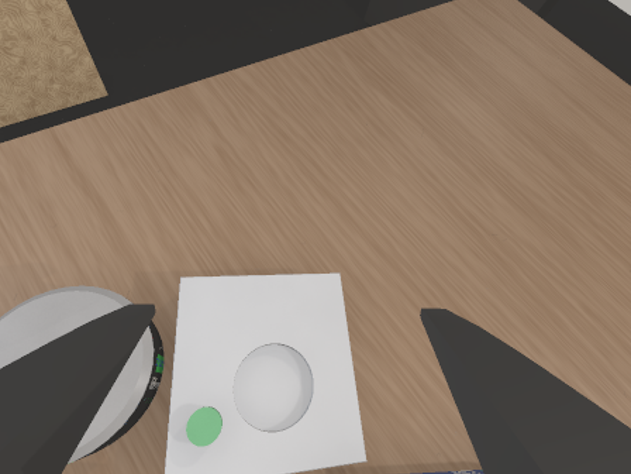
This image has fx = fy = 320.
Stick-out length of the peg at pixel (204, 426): 0.6 centimeters
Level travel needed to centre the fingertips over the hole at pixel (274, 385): 2.4 centimeters
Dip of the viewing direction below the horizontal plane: 61 deg
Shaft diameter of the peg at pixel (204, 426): 1.7 centimeters
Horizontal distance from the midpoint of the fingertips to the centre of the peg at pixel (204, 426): 5.3 centimeters
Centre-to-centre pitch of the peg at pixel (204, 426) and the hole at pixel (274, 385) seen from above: 4.0 centimeters
